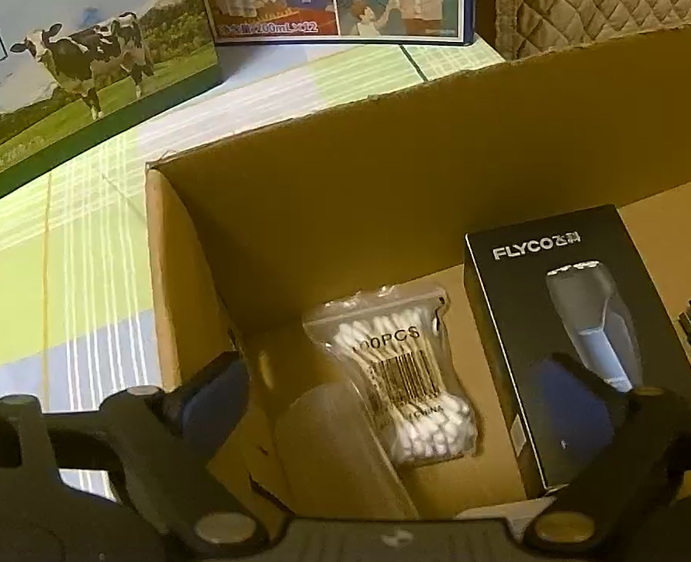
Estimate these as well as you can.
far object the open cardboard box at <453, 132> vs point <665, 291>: point <665, 291>
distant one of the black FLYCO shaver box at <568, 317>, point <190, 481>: black FLYCO shaver box at <568, 317>
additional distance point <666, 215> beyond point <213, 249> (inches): 3
